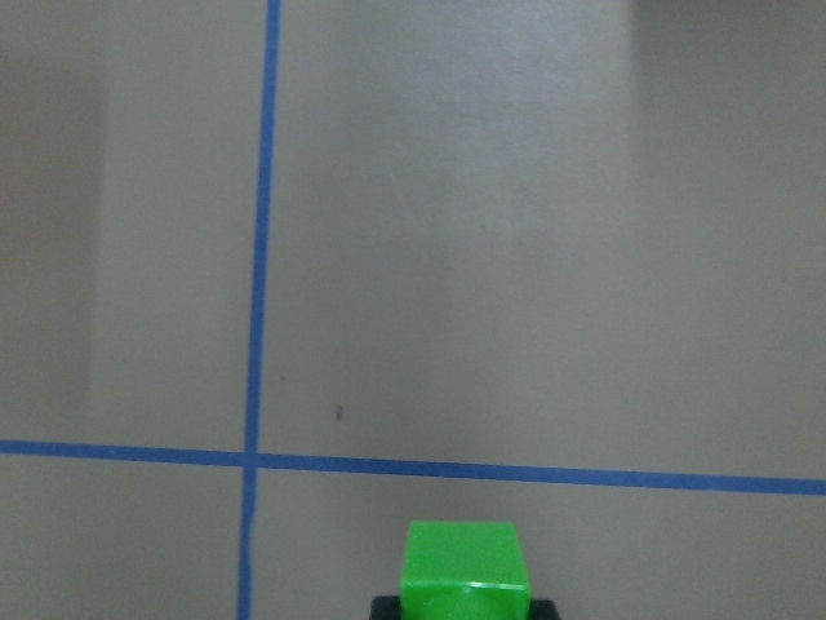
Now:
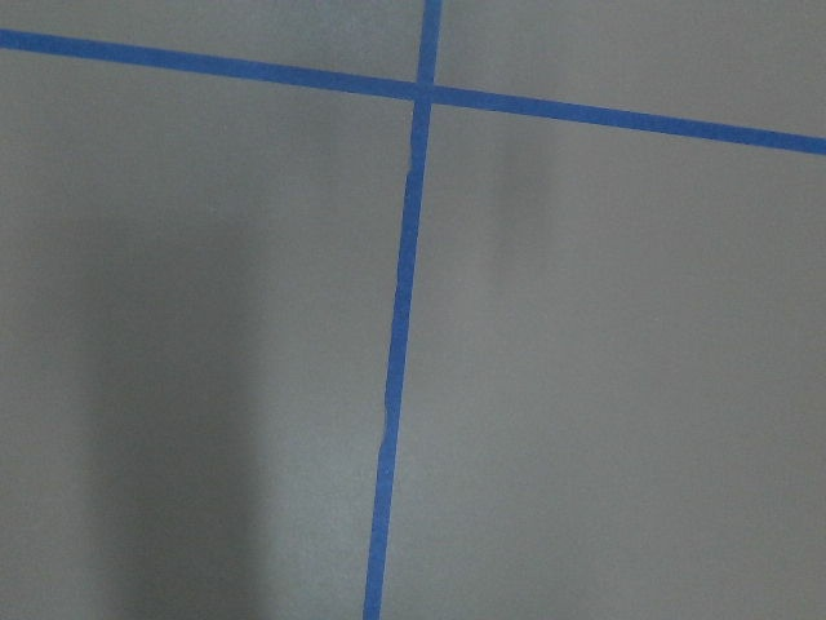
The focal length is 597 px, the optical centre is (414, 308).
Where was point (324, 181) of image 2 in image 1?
[778, 573]
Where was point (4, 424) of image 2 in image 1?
out of view
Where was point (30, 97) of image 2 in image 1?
[527, 518]
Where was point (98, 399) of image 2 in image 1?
out of view
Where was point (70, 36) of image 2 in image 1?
[555, 466]
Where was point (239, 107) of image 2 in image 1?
[698, 514]
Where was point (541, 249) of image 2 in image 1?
out of view
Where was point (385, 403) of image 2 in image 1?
out of view
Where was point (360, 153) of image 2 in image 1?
[809, 546]
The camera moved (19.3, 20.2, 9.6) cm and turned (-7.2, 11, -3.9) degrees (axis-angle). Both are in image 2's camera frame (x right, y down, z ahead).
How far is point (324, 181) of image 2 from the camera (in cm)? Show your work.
Same point in image 1: (778, 573)
Lens distortion: small
With the camera's turn undone = (778, 573) rotated by (7.2, -11, 3.9) degrees = (610, 486)
Shift in y = 486 - 181 = 305 px
Pixels from centre = 486 - 308 = 178 px
Depth = (focal length * move down - pixels from centre * move ahead) / shift = (597 * 20.2 - 178 * 9.6) / 305 = (12059.4 - 1708.8) / 305 = 10350.6 / 305 = 33.9 cm
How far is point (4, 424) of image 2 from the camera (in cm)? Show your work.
Same point in image 1: out of view, so can't triangulate
Estimated depth: about 32.5 cm
